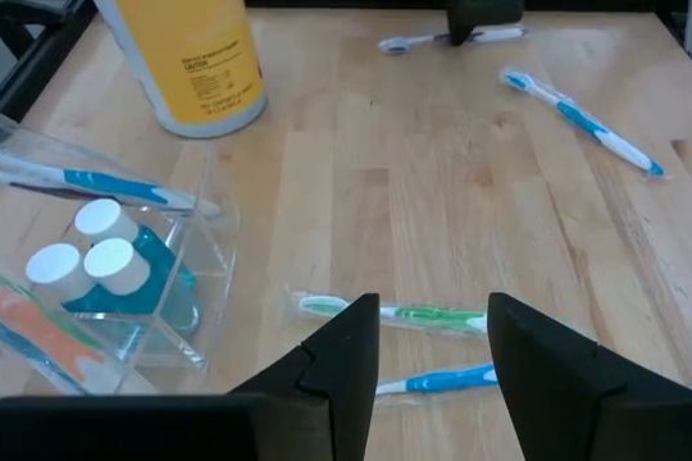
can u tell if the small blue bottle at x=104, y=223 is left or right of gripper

left

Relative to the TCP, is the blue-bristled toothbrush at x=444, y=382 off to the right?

yes

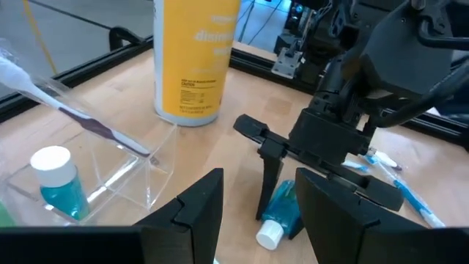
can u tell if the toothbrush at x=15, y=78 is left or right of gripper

left

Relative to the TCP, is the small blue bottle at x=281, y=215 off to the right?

yes

